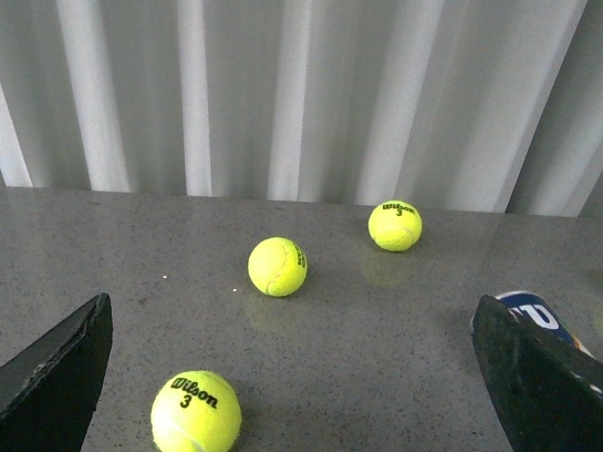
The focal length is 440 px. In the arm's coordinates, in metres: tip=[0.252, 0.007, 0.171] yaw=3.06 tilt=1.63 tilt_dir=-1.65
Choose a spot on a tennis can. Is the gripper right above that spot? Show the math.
Tennis can: pixel (539, 312)
Going straight down, the gripper lands: below the image
Offset right in the image ≈ 0.257 m
Offset up in the image ≈ 0.235 m
Image right, in the arm's axes = (cos(yaw), sin(yaw)) = (cos(3.06), sin(3.06)) = (-0.997, 0.082)
Image up, in the arm's axes = (-sin(yaw), cos(yaw)) = (-0.082, -0.997)
Move = offset right * image right + offset up * image up = 0.257 * (-0.997, 0.082) + 0.235 * (-0.082, -0.997) = (-0.275, -0.213) m
New position = tip + move = (0.252, 0.007) + (-0.275, -0.213) = (-0.023, -0.206) m
Length of the move = sqrt((-0.275)^2 + (-0.213)^2) = 0.348 m
Lined up (within 0.02 m)? 0.348 >= 0.02, so no
